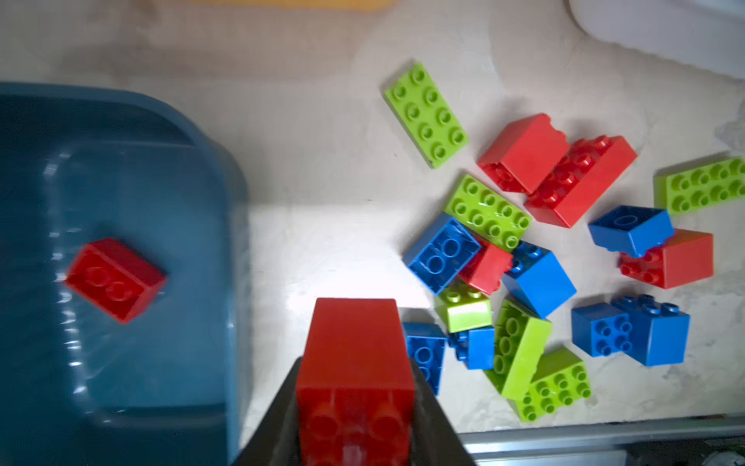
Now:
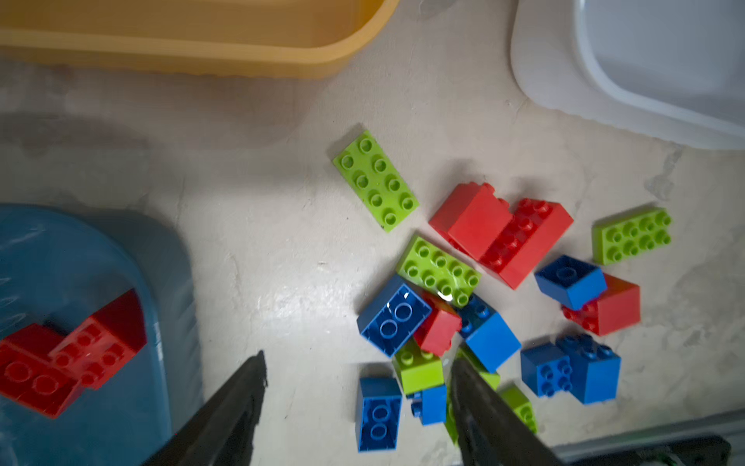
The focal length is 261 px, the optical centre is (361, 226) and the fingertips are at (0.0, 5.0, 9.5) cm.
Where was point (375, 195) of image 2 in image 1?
[425, 127]
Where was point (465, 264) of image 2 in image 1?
[514, 206]
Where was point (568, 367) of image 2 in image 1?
[627, 324]
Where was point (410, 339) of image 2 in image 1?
[457, 278]
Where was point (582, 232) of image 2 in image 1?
[642, 181]
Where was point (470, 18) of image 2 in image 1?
out of view
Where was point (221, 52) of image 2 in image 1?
out of view
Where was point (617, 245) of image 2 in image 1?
[684, 194]
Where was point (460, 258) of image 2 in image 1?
[510, 200]
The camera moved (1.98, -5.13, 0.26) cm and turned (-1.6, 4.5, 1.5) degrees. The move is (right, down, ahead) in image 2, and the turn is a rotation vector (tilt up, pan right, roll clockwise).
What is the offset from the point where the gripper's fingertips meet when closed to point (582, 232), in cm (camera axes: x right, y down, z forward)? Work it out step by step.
In image 1: (642, 181)
Lens distortion: small
With the camera's turn undone = (642, 181) rotated by (1.6, -4.5, -1.5) degrees = (601, 171)
Shift in y = 171 - 232 = -61 px
Pixels from centre = 171 - 226 = -55 px
Depth = (focal length * move down - pixels from centre * move ahead) / shift = (261 * (-5.13) - (-55) * 0.26) / (-61) = (-1338.93 - (-14.3)) / (-61) = -1324.63 / (-61) = 21.7 cm
Right of the camera ≈ 18.5 cm
Down from the camera ≈ 0.4 cm
Offset = (right, down, depth) - fingertips = (18.5, 0.4, 21.7) - (0.0, 5.0, 9.5) = (18.5, -4.6, 12.2) cm
Between the fingers? no
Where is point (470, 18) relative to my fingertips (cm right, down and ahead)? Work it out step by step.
In image 1: out of view, so can't triangulate
Estimated depth ≈ 18.3 cm
Right of the camera ≈ 7.7 cm
Down from the camera ≈ -13.7 cm
Offset = (right, down, depth) - fingertips = (7.7, -13.7, 18.3) - (0.0, 5.0, 9.5) = (7.7, -18.7, 8.8) cm
Between the fingers? no
